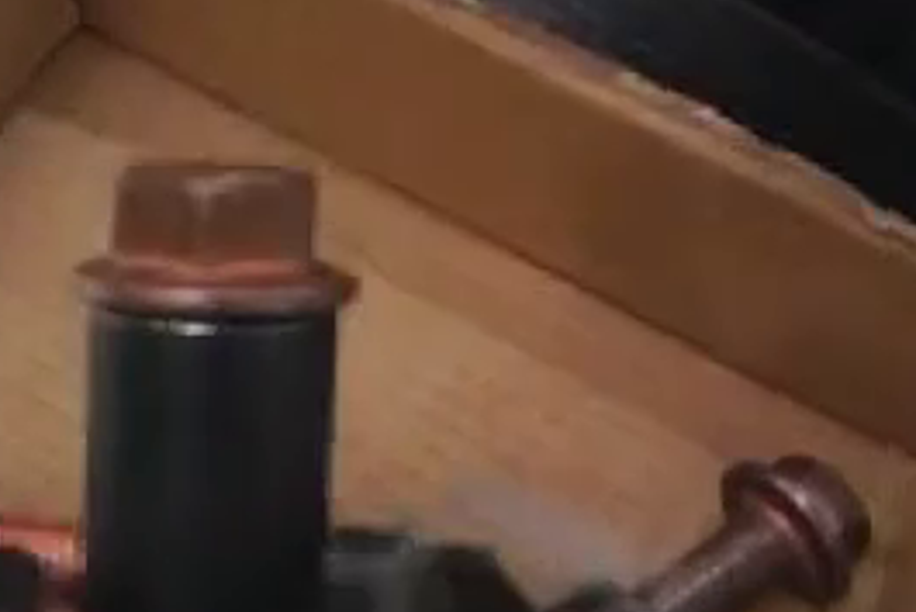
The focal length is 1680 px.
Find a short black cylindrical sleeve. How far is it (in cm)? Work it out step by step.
Pixel: (209, 530)
Opposite edges: (87, 548), (322, 556)
Span in pixels = sqrt((322 - 87)^2 + (556 - 548)^2) = 235 px
Physical span: about 1.6 cm
Distance = focal length * physical span / span in pixels = 1680 * 1.6 / 235 = 11.4 cm
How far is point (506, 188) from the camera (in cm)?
23.2
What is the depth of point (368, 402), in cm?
23.5
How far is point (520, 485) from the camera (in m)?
0.231
